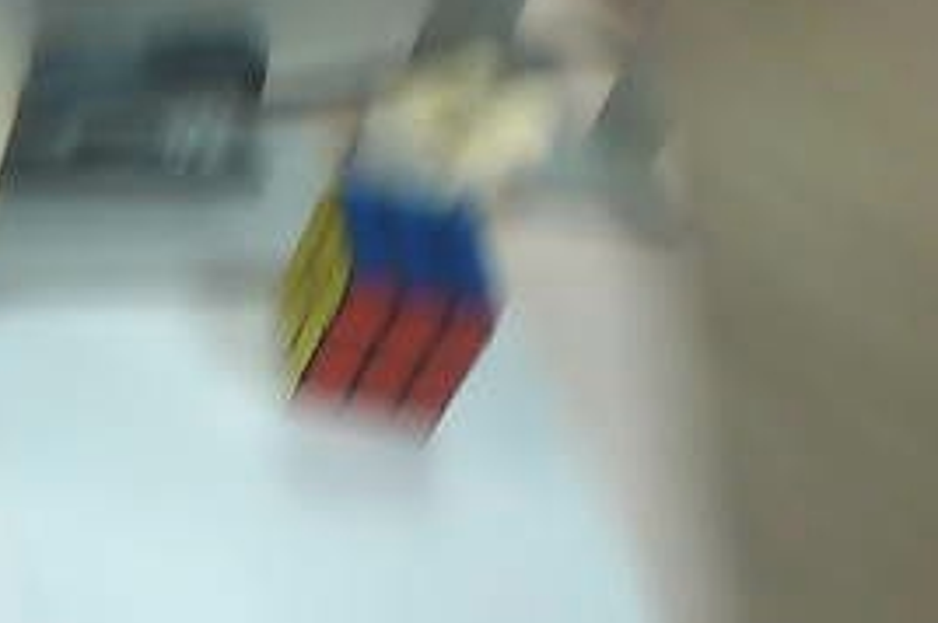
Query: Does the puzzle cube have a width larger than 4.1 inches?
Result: no
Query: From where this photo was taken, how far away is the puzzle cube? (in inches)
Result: roughly 20.2 inches
